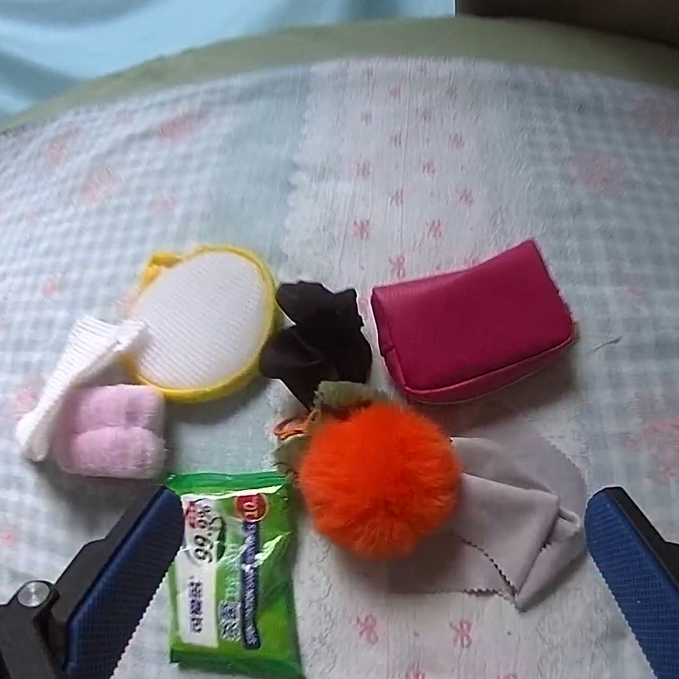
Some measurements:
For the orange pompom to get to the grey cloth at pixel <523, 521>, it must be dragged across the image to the right.
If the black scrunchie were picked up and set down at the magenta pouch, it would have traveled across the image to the right.
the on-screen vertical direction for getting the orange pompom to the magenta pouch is up
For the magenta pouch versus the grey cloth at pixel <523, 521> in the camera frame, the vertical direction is up.
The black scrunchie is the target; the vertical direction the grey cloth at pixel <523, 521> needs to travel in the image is up.
